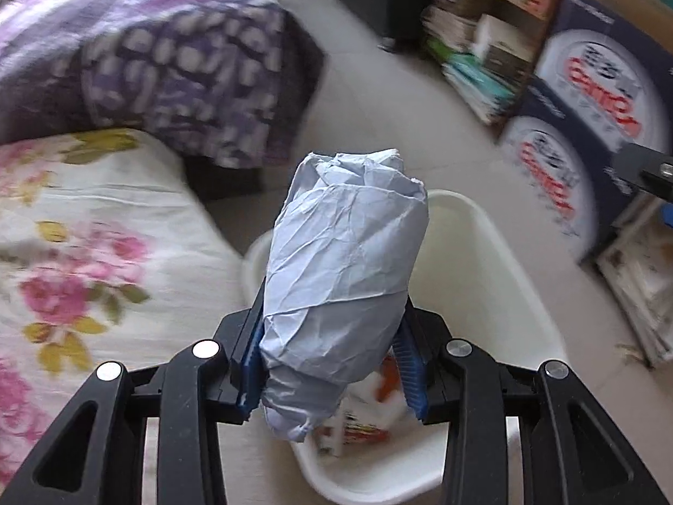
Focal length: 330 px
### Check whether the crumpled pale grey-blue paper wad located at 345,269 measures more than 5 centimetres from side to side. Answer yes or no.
No

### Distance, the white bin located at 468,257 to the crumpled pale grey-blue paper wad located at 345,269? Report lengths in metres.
0.274 metres

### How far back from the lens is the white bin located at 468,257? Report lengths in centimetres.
31.8 centimetres

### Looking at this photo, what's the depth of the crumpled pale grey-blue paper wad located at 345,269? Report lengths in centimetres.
8.2 centimetres

